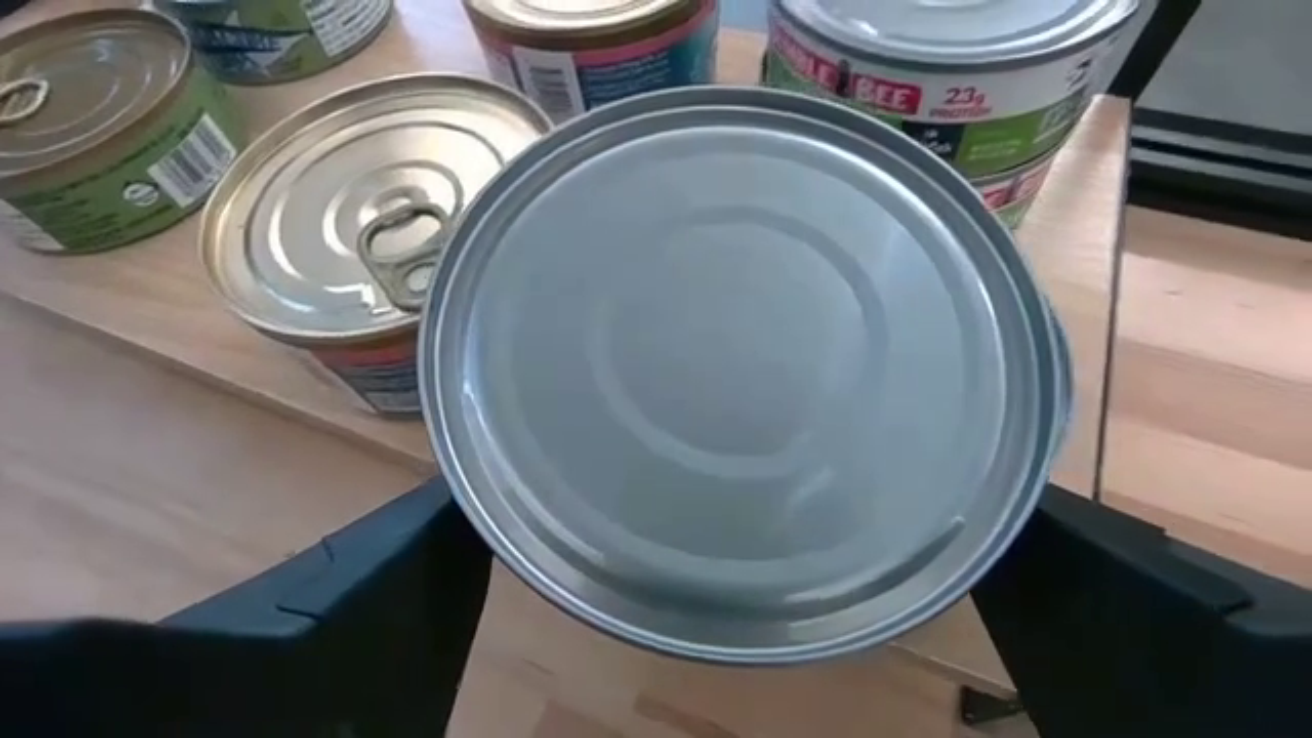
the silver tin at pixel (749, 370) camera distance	3.3 in
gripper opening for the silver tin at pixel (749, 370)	3.1 in
